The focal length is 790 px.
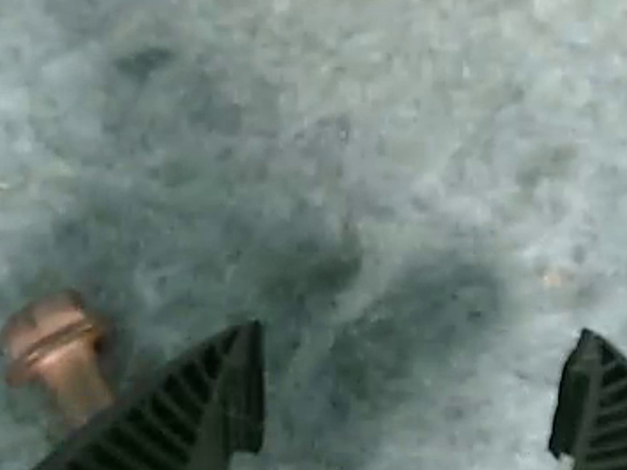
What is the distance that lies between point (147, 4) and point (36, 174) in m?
0.043

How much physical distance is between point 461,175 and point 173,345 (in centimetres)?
6.4

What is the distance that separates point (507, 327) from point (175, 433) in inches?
2.82

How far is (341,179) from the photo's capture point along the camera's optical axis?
0.516 ft

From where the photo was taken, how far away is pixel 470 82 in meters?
0.162

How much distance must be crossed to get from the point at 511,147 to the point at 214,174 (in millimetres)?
60

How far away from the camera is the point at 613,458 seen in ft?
0.321

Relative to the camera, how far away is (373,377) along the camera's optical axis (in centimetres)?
14.8

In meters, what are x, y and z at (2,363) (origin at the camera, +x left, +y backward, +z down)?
(0.057, -0.149, 0.023)

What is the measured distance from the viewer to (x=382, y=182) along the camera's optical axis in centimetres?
15.7

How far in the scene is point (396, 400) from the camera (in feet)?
0.482

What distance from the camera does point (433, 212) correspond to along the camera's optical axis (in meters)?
0.155

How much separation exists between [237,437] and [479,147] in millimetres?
77

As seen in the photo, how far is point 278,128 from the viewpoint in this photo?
0.526 ft

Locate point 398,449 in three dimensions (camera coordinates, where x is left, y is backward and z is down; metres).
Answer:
(-0.015, -0.145, 0.038)

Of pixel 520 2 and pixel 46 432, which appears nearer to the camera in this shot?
pixel 46 432

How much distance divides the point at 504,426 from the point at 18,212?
0.100 metres

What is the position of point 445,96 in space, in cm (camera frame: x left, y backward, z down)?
(-2.7, -16.1, -2.8)

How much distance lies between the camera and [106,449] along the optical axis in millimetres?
95
